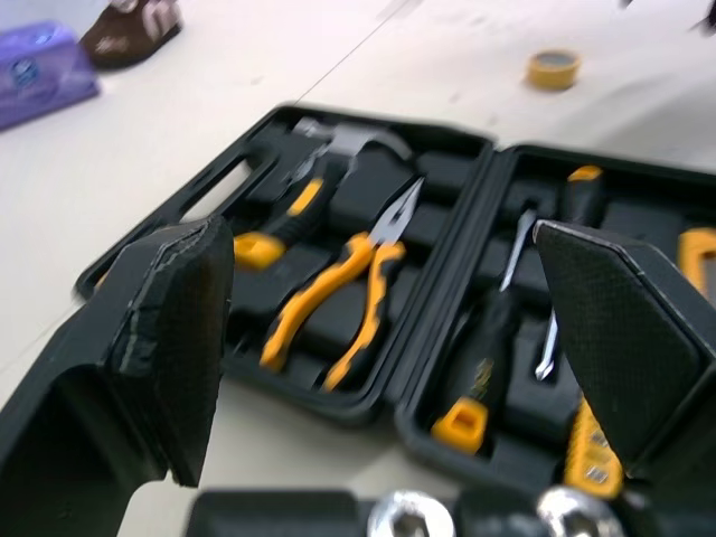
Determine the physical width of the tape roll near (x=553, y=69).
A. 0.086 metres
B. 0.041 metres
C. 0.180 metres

B

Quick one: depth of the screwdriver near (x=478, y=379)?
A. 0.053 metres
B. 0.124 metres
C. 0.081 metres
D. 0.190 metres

D

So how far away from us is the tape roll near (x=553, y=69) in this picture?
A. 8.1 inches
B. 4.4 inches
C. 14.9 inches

C

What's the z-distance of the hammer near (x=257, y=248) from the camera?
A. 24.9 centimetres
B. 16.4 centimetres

A

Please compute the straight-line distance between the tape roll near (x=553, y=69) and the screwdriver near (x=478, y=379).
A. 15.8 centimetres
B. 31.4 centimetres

B

